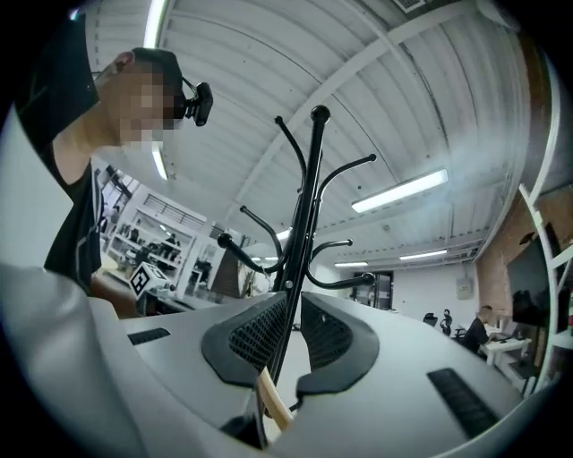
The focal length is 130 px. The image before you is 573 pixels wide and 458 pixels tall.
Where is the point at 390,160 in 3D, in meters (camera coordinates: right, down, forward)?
(1.190, -0.816, 1.332)

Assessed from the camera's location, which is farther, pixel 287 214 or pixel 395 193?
pixel 287 214

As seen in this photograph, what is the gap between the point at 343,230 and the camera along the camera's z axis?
274.1 cm

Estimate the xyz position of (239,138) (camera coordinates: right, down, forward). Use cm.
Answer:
(-71.8, -121.6, 157.2)

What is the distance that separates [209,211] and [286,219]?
2610 millimetres

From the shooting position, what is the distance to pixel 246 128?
142.3cm

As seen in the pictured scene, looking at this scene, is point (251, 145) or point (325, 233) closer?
point (251, 145)

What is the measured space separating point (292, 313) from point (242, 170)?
2.391 m

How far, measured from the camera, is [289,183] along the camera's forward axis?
219.7 centimetres

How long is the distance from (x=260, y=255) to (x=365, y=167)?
5162mm

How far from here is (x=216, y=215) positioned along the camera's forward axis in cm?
394.8

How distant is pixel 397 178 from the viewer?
150.7 centimetres

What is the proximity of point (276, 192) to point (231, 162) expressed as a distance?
37.59 inches

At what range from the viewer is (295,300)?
0.218 meters

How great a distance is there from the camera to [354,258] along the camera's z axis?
14.593ft

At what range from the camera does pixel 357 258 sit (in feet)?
14.291

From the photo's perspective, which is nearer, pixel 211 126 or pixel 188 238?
pixel 211 126
